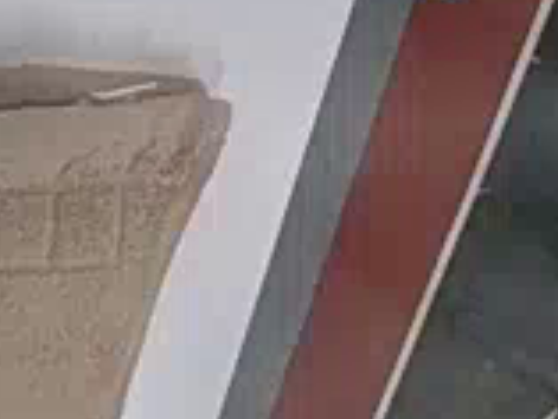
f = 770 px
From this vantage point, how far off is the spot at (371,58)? 80.6in
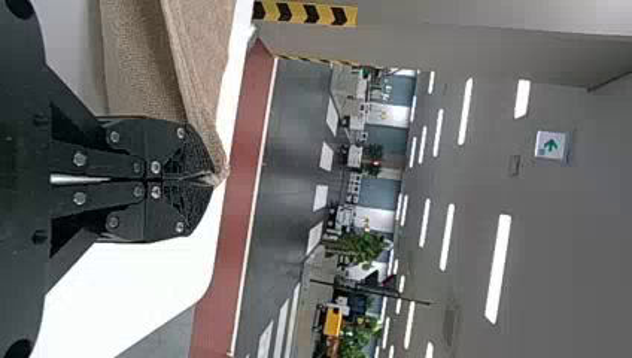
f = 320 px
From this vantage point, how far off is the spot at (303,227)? 233.2in
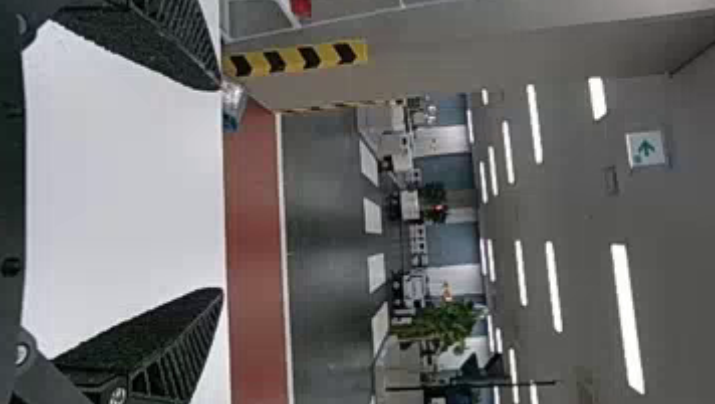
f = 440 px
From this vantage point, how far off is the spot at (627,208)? 138.1in
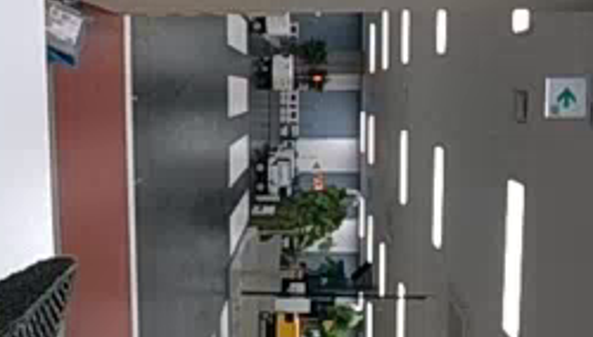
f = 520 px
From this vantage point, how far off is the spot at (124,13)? 109.9in
